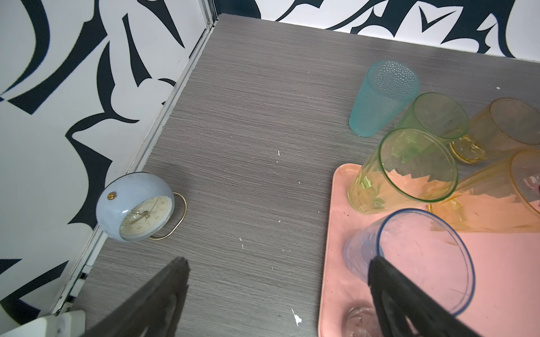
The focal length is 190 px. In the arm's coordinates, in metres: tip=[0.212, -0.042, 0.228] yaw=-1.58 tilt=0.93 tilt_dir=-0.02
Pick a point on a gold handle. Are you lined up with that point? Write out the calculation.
Gold handle: pixel (152, 238)
Spot straight below the gripper: (273, 265)
Gap right in the image ≈ -0.195 m
Gap up in the image ≈ 0.040 m
Image right, in the arm's axes = (cos(yaw), sin(yaw)) = (cos(-1.58), sin(-1.58)) = (-0.009, -1.000)
Image up, in the arm's axes = (-sin(yaw), cos(yaw)) = (1.000, -0.009)
Move = gap right × image right + gap up × image up = -0.195 × (-0.009, -1.000) + 0.040 × (1.000, -0.009) = (0.042, 0.195) m
New position = tip + move = (0.212, -0.042) + (0.042, 0.195) = (0.254, 0.153) m
Length of the move = √(0.042² + 0.195²) = 0.199 m
Lined up (within 0.02 m)? 0.199 ≥ 0.02, so no
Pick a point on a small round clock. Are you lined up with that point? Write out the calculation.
Small round clock: pixel (135, 201)
Spot straight below the gripper: (273, 265)
Gap right in the image ≈ -0.176 m
Gap up in the image ≈ 0.071 m
Image right, in the arm's axes = (cos(yaw), sin(yaw)) = (cos(-1.58), sin(-1.58)) = (-0.009, -1.000)
Image up, in the arm's axes = (-sin(yaw), cos(yaw)) = (1.000, -0.009)
Move = gap right × image right + gap up × image up = -0.176 × (-0.009, -1.000) + 0.071 × (1.000, -0.009) = (0.073, 0.175) m
New position = tip + move = (0.212, -0.042) + (0.073, 0.175) = (0.285, 0.133) m
Length of the move = √(0.073² + 0.175²) = 0.190 m
Lined up (within 0.02 m)? 0.190 ≥ 0.02, so no
